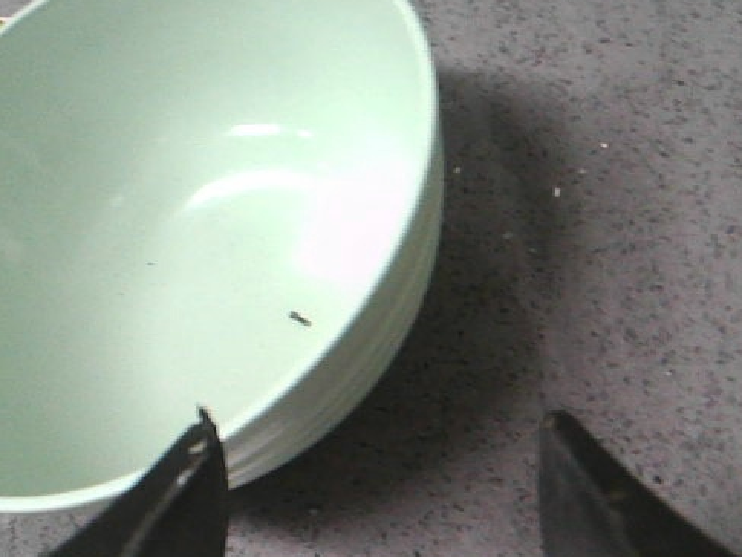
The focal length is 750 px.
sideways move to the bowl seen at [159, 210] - Left: 9 centimetres
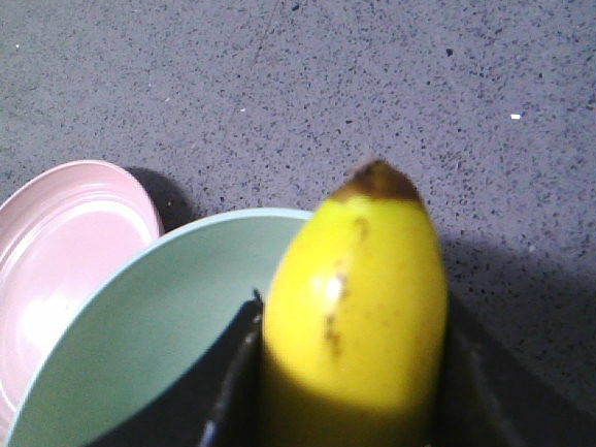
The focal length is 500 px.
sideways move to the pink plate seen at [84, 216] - Left: 17 centimetres
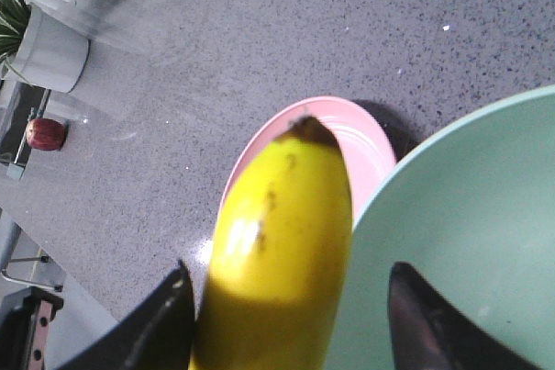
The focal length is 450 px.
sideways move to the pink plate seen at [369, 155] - Right: 6 centimetres
